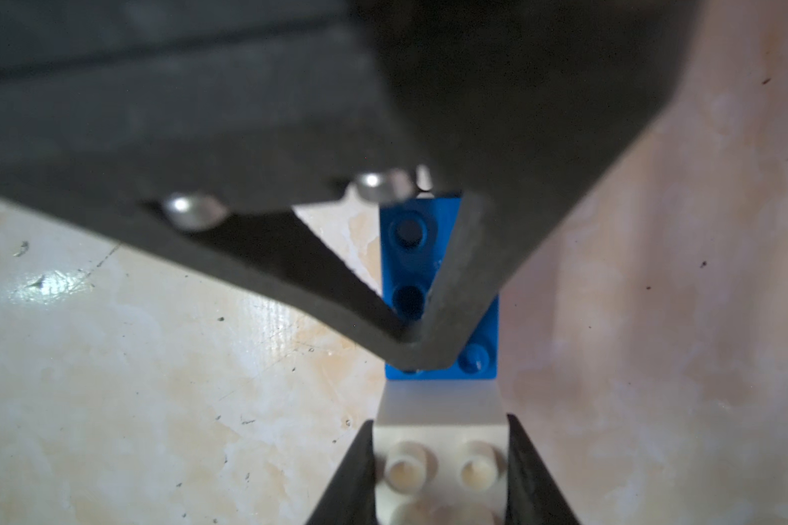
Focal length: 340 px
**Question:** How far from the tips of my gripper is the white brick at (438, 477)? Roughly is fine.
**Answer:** 16 mm.

